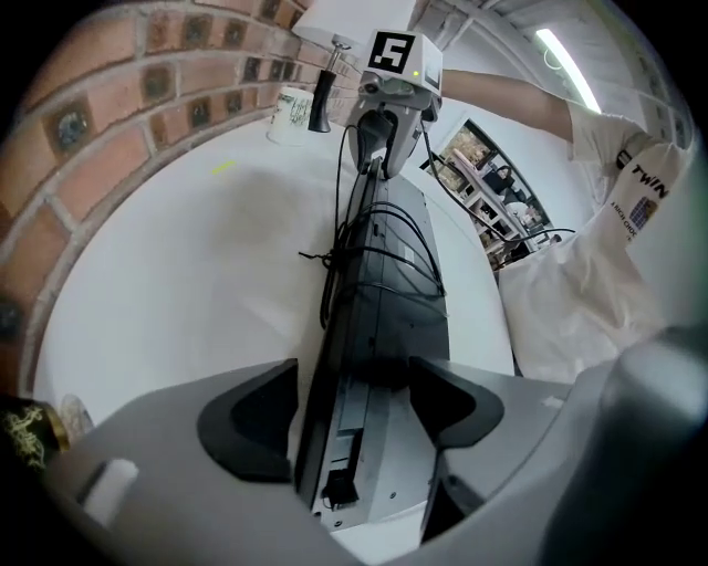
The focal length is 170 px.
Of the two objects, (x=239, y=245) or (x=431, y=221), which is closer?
(x=239, y=245)

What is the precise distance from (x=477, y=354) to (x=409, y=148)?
0.29 meters

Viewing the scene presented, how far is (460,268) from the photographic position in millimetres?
263

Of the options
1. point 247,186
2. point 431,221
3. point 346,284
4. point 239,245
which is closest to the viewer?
point 346,284

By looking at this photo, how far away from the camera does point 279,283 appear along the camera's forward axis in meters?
0.13

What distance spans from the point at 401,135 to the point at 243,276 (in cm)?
24.4

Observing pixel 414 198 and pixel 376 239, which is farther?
pixel 414 198

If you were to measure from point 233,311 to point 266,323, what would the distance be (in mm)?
26

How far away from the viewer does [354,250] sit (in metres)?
0.12

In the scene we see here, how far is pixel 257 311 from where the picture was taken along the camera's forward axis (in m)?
0.12

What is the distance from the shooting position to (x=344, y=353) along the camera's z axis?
0.273 feet

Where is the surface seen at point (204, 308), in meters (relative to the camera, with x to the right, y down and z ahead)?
(-0.110, 0.021, 0.099)

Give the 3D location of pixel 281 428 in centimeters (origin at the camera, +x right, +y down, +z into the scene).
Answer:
(-3.5, 7.2, 6.2)

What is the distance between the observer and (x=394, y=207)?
0.499 feet

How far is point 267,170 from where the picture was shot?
0.18 m

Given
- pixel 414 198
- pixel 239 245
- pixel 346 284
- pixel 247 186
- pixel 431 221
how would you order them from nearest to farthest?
pixel 346 284
pixel 239 245
pixel 247 186
pixel 414 198
pixel 431 221

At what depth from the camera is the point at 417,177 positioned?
40.0 cm

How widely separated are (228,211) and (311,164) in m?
0.16

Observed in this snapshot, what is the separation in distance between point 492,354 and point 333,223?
301mm

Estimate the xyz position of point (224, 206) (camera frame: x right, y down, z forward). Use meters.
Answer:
(-0.133, -0.077, 0.139)

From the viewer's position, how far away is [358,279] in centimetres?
10.5

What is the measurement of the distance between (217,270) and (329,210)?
0.14 m

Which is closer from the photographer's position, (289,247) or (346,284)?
(346,284)
